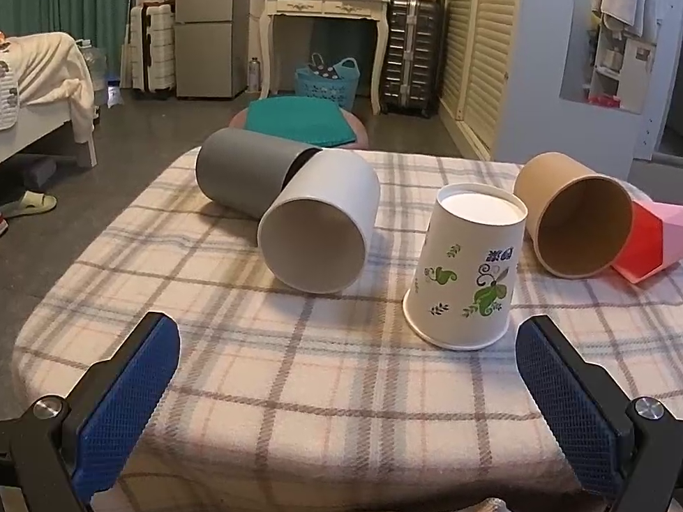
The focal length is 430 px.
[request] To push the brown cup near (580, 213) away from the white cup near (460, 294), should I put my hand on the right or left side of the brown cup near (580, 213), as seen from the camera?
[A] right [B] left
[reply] B
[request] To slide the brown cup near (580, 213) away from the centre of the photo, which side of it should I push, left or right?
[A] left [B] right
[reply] A
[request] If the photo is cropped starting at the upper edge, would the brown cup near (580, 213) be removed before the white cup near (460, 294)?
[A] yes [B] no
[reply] A
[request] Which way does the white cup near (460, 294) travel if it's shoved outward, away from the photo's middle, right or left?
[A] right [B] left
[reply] A
